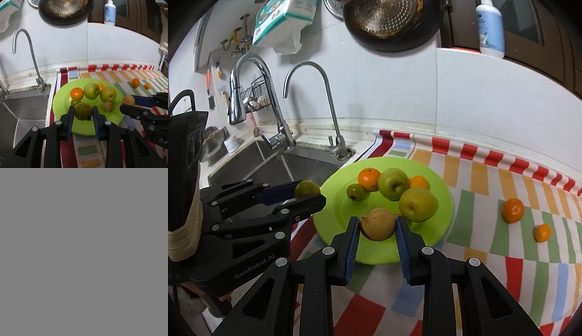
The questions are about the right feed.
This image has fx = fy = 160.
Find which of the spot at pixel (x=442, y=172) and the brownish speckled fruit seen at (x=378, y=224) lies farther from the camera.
The spot at pixel (x=442, y=172) sits farther back.

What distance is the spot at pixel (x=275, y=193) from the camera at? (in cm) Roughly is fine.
Close to 14 centimetres.

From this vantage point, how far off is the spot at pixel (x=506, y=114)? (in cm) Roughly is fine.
I'd estimate 24 centimetres.

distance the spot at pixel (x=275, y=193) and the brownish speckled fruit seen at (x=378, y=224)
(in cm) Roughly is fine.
It comes to 11 centimetres.

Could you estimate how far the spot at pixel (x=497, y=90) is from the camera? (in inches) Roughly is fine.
The depth is 9 inches.

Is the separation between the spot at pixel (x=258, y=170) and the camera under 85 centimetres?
yes

